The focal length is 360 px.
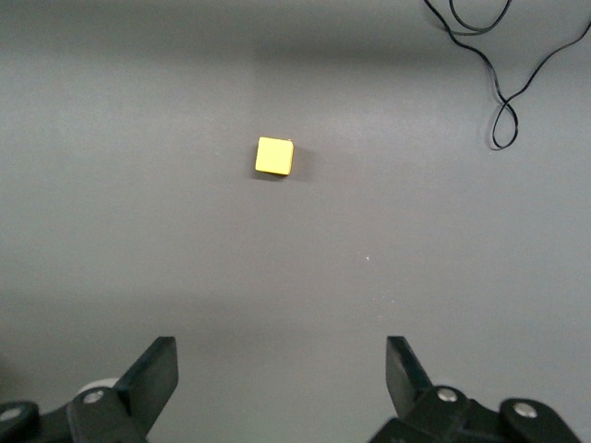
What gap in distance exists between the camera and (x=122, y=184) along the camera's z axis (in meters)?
0.597

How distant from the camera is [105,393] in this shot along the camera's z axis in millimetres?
107

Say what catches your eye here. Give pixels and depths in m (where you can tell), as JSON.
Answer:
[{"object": "block", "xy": [275, 157], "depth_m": 0.537}, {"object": "loose black cable", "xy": [496, 77]}]

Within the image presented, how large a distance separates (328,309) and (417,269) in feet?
0.542

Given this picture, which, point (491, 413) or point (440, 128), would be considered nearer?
point (491, 413)

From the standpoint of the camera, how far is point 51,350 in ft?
2.056

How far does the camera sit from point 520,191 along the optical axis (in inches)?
22.99

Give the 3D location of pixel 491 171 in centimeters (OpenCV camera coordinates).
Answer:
(31.8, -8.5, 58.2)

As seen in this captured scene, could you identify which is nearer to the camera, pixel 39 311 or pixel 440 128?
pixel 440 128

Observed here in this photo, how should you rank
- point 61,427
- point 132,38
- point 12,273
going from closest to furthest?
point 61,427
point 132,38
point 12,273

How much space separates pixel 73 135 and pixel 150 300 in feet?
1.004

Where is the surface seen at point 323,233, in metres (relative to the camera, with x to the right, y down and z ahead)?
(0.043, 0.017, 0.597)

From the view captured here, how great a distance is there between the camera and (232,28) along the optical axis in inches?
22.49

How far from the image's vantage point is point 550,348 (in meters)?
0.607

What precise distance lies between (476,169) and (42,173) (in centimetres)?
72.5

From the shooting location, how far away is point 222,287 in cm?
61.0

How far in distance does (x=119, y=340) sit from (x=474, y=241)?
2.074ft

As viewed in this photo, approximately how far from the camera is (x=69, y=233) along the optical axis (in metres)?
0.607
